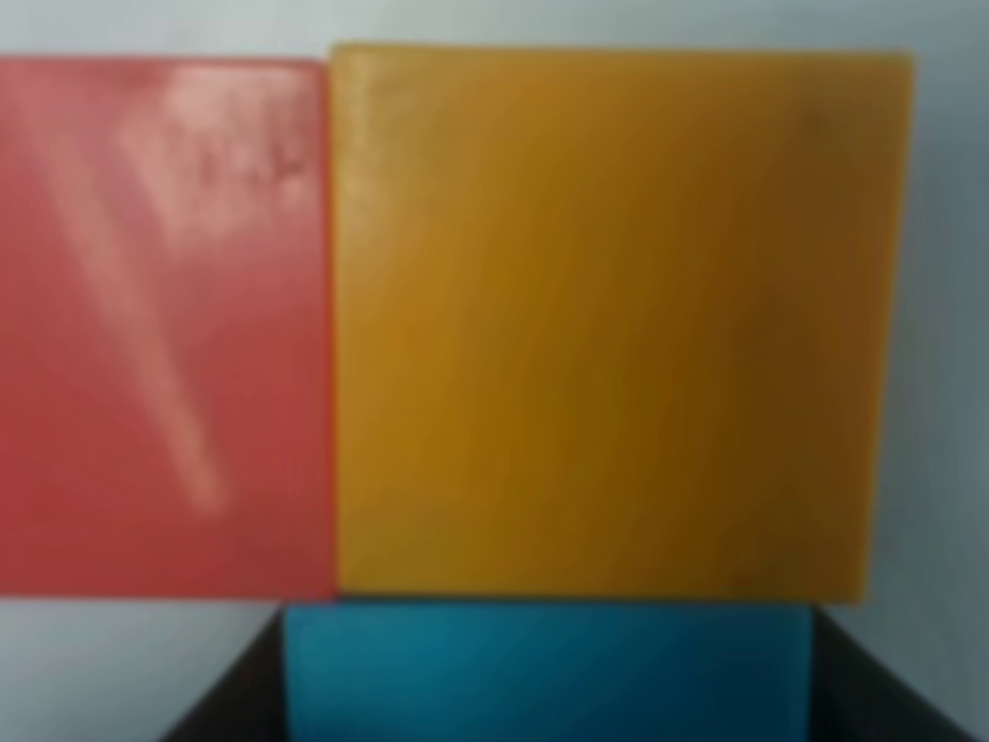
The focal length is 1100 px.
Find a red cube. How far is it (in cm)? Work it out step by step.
Position in the image: (120, 329)
Opposite edges: (123, 58), (123, 596)
Apparent span = 596 - 58 = 538 px
Actual span ~ 4.2 cm
Distance from the camera = focal length * actual span / apparent span = 1100 * 4.2 / 538 = 8.6 cm
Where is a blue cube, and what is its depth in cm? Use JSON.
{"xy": [544, 690], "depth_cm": 9.1}
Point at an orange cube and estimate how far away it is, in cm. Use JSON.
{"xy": [607, 322], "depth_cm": 8.2}
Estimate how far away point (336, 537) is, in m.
0.087
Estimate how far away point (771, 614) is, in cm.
8.9
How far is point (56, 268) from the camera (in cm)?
8.3
